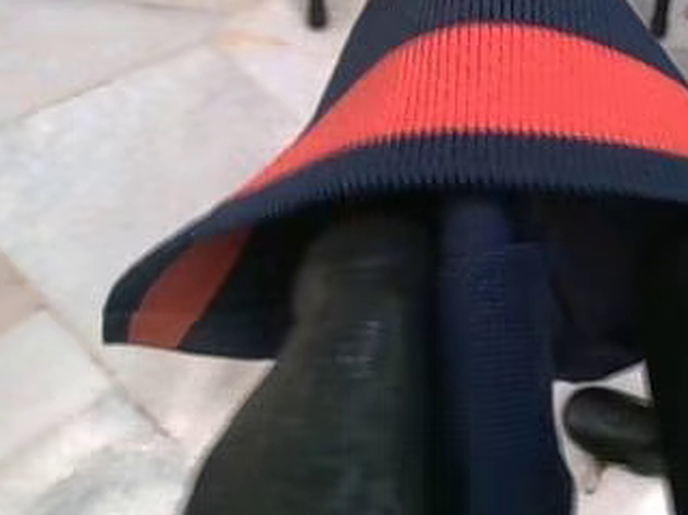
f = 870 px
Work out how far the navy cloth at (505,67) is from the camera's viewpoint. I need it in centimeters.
It's roughly 8.2 cm from the lens.
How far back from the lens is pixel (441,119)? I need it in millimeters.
77 mm or so.
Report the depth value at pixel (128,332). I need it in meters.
Somewhere near 0.108 m.
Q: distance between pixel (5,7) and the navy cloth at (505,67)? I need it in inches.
About 42.3 in, straight-line.
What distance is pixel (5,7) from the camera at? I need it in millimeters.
The camera is 1041 mm from pixel (5,7).
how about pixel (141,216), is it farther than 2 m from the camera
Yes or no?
No
